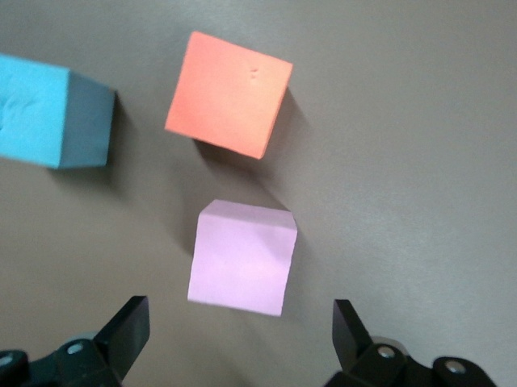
> Could you tell me how far to the left or right the light blue block at 49,112 is from the fingers, in cm?
Roughly 12.2 cm to the left.
> Give me the side offset to the orange block at 228,93, measured from the fingertips. (Unit: cm)
Close to 0.9 cm to the left.
> vertical offset, wrist-cam image, gripper line to the light blue block at 49,112
(Unit: cm)
Move 11.2 cm up.
> Along the line the hand is pointing, how far ahead of the fingertips does the orange block at 228,93 lie, in cm?
3.2 cm forward.
> Would the light blue block at 49,112 remain out ahead of the end effector after it moves 5.8 cm forward? Answer yes or no.
no
> How far ahead of the fingertips is the pale pink block at 243,257, measured along the gripper's pointing direction, in cm?
Approximately 3.7 cm.
> Is it an upward or downward move in the gripper's image to point at the pale pink block at 243,257?
Up, in the camera frame.
